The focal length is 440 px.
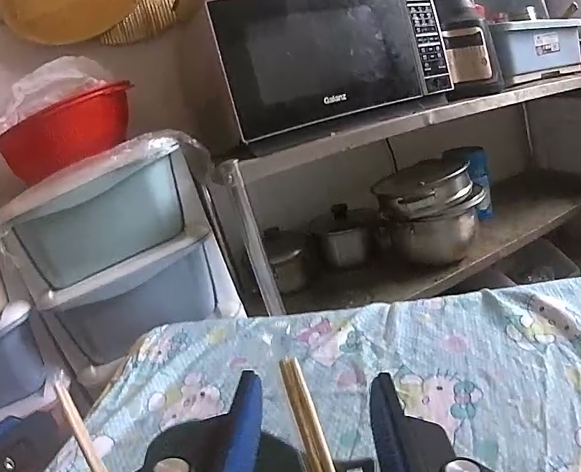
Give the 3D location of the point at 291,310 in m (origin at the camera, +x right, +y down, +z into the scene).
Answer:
(0.001, 0.163, 0.953)

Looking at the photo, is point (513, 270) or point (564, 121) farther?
point (564, 121)

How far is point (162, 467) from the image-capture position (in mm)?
76

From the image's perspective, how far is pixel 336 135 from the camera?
2.462 ft

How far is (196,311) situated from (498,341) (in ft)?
1.708

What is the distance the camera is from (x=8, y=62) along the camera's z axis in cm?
82.1

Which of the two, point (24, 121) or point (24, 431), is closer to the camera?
point (24, 431)

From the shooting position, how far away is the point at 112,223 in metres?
0.682

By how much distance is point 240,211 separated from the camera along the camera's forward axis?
2.318 ft

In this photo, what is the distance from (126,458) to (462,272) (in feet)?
2.505

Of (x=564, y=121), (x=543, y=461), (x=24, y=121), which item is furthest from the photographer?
(x=564, y=121)

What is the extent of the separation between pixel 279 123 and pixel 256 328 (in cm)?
34.4

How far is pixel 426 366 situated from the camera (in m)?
0.437

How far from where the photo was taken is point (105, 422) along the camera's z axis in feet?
1.602

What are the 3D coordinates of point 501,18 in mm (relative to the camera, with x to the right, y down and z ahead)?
(560, -611, 1001)

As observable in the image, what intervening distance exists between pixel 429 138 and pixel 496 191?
0.938 ft

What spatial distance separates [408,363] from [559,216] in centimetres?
84.3

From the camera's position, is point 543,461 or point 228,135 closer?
point 543,461

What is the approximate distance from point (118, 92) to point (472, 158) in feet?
2.727

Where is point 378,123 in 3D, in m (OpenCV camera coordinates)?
(0.157, -0.206, 0.775)

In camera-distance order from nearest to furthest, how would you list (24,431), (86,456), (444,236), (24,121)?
(24,431) → (86,456) → (24,121) → (444,236)

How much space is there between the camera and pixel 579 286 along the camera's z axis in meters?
0.471

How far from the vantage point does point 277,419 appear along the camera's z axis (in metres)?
0.426
